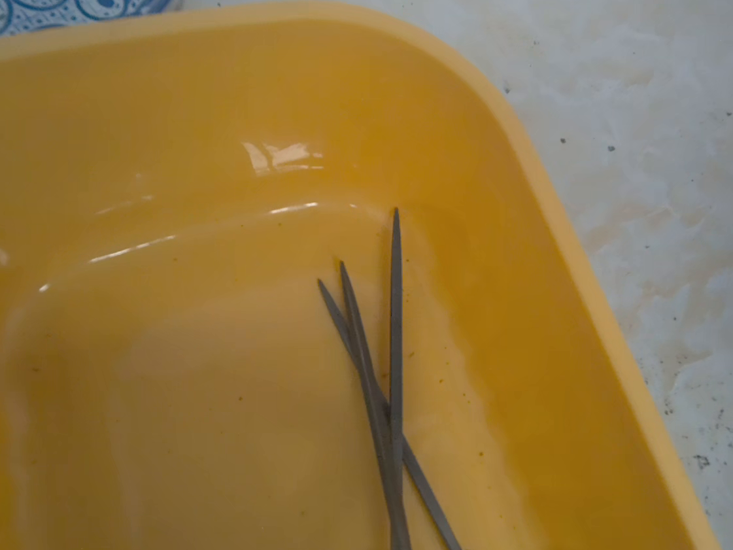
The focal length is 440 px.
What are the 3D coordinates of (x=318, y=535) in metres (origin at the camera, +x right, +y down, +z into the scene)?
(-0.014, 0.073, 0.125)

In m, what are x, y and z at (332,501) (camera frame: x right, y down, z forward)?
(-0.010, 0.065, 0.129)

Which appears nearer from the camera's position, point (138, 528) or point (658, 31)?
point (138, 528)

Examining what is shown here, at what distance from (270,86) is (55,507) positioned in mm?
123

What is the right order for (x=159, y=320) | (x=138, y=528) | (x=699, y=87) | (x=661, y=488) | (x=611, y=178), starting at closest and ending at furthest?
(x=661, y=488)
(x=138, y=528)
(x=159, y=320)
(x=611, y=178)
(x=699, y=87)

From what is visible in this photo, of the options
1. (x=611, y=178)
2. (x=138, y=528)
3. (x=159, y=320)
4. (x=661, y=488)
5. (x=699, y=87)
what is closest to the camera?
(x=661, y=488)

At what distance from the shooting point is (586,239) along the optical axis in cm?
17.7

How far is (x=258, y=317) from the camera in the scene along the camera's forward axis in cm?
14.6

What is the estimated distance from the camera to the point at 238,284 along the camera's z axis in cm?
14.9

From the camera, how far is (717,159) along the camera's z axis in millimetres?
200

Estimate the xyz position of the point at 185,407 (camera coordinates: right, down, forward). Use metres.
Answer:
(-0.055, 0.039, 0.134)

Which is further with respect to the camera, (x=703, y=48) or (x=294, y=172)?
(x=703, y=48)

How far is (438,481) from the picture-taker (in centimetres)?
13.3

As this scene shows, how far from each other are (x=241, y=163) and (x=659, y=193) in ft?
0.570

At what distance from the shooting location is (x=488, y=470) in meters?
0.135

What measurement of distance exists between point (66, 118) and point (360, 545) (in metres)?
0.131

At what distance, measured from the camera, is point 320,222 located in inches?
6.27

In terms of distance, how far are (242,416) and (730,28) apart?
296mm

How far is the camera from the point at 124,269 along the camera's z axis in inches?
5.75

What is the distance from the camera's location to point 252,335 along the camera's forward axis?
143mm

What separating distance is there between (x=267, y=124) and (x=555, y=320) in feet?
0.309

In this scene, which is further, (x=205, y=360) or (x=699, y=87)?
(x=699, y=87)

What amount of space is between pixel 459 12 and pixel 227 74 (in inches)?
5.44
